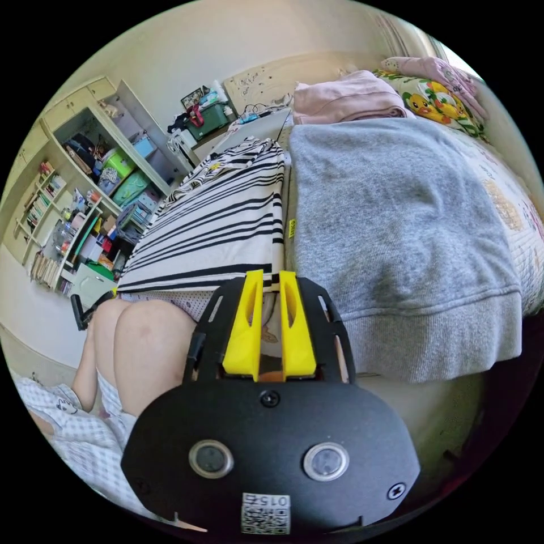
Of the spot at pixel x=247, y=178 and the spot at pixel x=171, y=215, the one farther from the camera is the spot at pixel x=171, y=215.
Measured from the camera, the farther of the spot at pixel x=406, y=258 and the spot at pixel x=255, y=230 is the spot at pixel x=255, y=230.
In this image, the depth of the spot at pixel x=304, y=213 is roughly 23 cm.
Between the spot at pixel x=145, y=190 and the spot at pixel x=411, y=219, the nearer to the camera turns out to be the spot at pixel x=411, y=219.
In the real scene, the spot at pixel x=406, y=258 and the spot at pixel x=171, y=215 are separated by 76 cm, point to point.
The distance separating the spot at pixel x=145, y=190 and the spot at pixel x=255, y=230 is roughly 328 cm.
